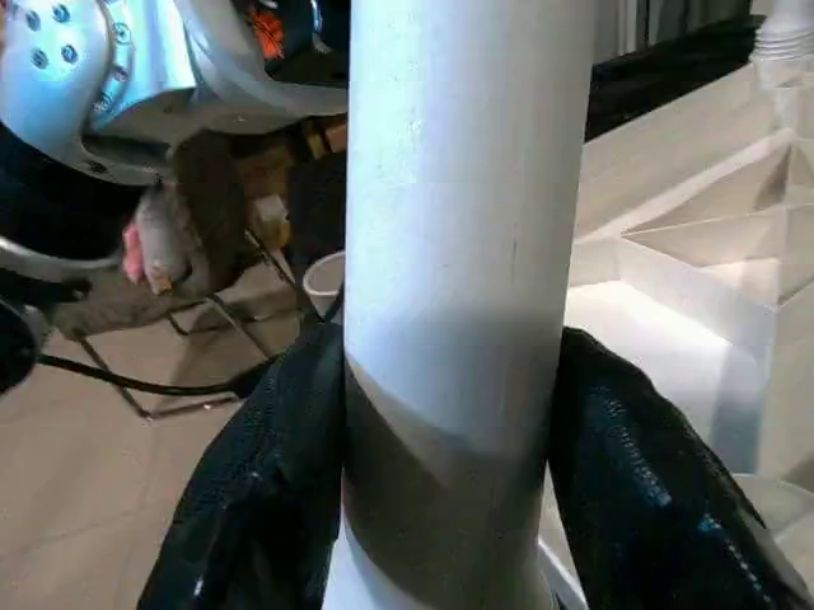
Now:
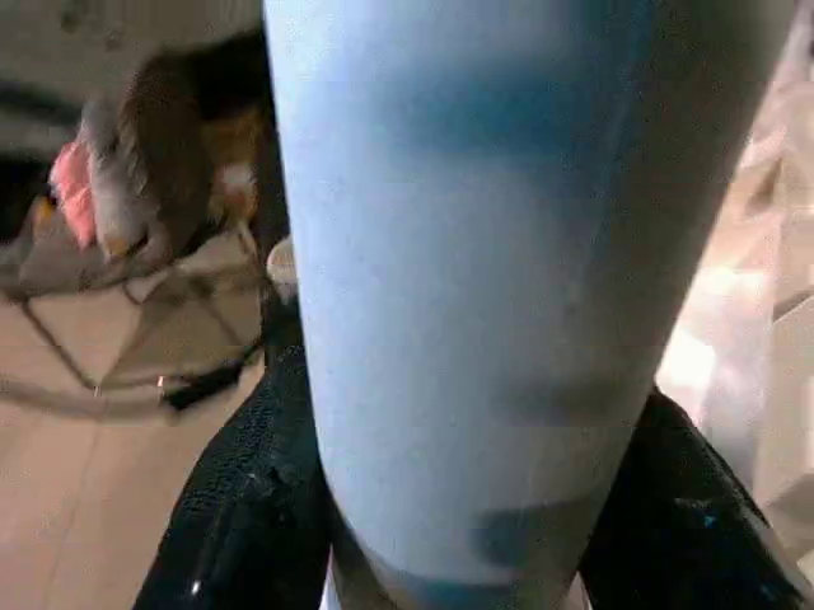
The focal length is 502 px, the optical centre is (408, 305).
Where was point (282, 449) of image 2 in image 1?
on the gripper
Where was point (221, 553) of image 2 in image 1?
on the gripper
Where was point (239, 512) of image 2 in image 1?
on the gripper
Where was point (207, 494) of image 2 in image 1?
on the gripper
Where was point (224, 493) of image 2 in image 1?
on the gripper
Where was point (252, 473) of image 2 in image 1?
on the gripper
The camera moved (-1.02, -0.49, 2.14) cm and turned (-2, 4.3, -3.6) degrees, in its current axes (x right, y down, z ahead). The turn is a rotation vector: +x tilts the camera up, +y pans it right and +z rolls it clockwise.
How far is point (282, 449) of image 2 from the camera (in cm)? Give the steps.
Same point in image 1: it moves with the camera, so can't triangulate
Depth by eye ≈ 7.0 cm
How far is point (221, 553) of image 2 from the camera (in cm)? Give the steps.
Same point in image 1: it moves with the camera, so can't triangulate
Depth by eye ≈ 5.7 cm
